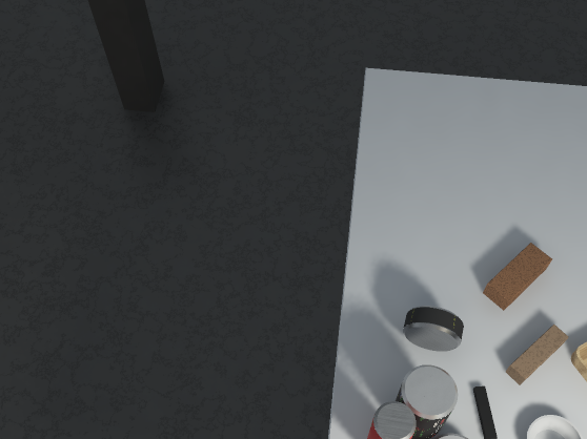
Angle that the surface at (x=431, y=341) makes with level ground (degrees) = 90
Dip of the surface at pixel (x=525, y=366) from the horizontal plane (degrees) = 0
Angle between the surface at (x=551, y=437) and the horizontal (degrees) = 0
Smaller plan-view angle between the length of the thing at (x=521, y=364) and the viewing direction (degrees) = 51
